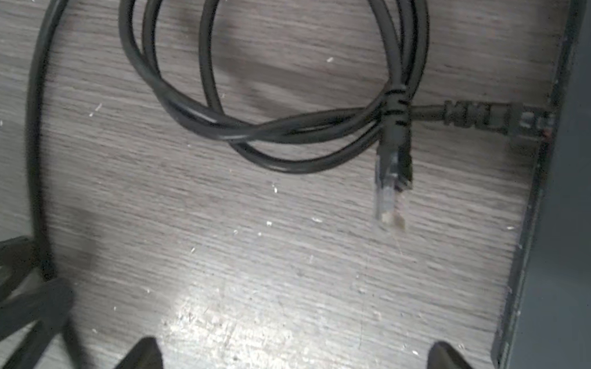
Distance, the coil near column 274, row 28 to the plug near column 391, row 178? [cm] Just the number.

8.3

Estimate the camera's range to the coil near column 274, row 28. [cm] Just the number.

16.3

Tell me how far it is between the spot at column 49, row 360 and the spot at column 529, row 79. [cm] Just the number.

26.0

What's the depth of the plug near column 391, row 178 in this frame? [cm] Just the number.

12.4

Of the two, the spot at column 426, row 262 and the spot at column 540, row 347, which one is farther back?

spot at column 426, row 262

depth from camera for the spot at column 49, row 360
[cm] Just the number.

21.7

What distance separates the spot at column 258, row 63 from the camera? [cm] Just the number.

16.7

hey which is further back, the spot at column 230, row 140 or the spot at column 84, row 115

spot at column 84, row 115

